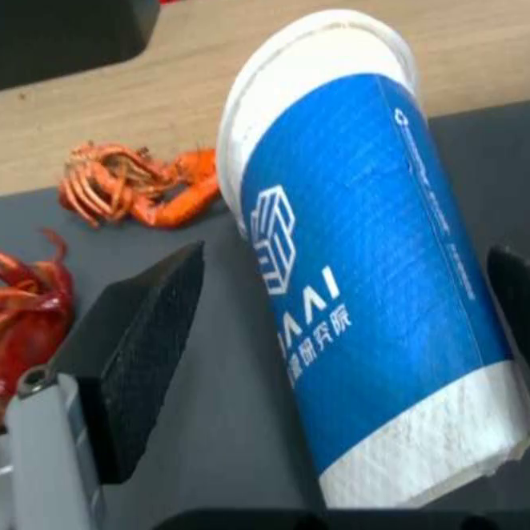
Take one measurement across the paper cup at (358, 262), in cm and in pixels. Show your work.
Actual size ≈ 6.5 cm
Opposite edges: (269, 293), (464, 226)
Apparent size = √((464 - 269)² + (293 - 226)²) = 206 px
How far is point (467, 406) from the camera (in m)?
0.096
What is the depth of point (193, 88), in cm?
32.3
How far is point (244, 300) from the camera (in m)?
0.190
